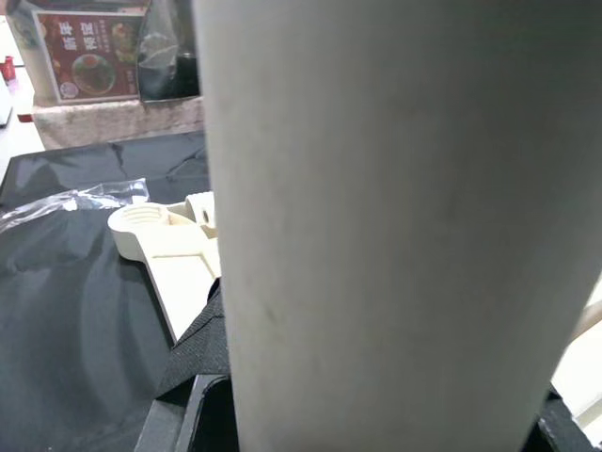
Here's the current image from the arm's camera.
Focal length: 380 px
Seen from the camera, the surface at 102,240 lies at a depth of 37.1 centimetres.
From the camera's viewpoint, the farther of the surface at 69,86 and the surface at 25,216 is the surface at 69,86.
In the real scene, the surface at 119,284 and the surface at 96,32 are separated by 78.2 centimetres, point to point.
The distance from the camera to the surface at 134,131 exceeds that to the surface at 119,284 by 61.0 centimetres.
